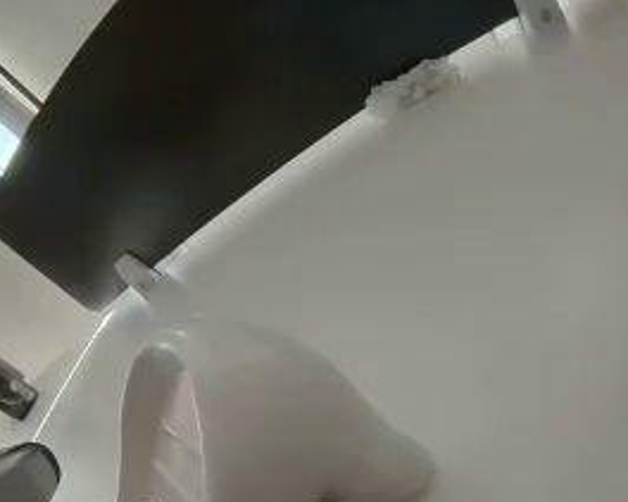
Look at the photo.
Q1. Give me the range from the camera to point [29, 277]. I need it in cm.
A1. Approximately 66.0 cm.

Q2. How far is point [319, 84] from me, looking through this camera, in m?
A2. Approximately 0.345 m.

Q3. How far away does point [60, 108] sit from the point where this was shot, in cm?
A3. Approximately 32.1 cm.

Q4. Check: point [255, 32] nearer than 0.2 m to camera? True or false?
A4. False.

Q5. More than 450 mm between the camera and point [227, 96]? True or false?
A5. False.

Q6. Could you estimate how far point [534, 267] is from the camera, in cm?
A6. Approximately 15.4 cm.

